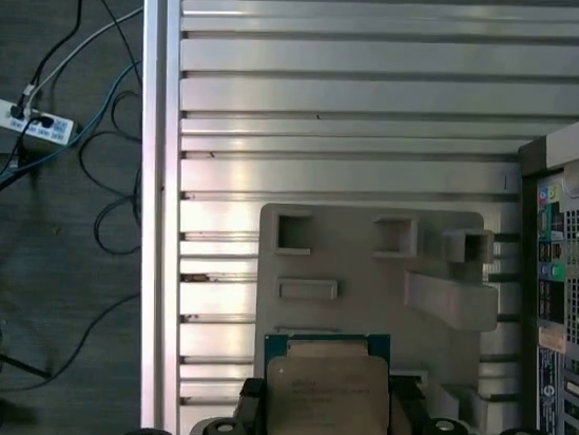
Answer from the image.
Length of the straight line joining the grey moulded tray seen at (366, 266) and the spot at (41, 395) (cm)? About 123.6 cm apart.
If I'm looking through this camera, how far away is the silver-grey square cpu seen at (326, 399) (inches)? Roughly 5.7 in.
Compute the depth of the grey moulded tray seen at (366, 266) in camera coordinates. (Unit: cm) Its depth is about 39.8 cm.
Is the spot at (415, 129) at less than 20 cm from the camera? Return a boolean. false
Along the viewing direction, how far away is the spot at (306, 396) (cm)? Looks like 14.4 cm.
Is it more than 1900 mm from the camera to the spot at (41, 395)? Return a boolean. false
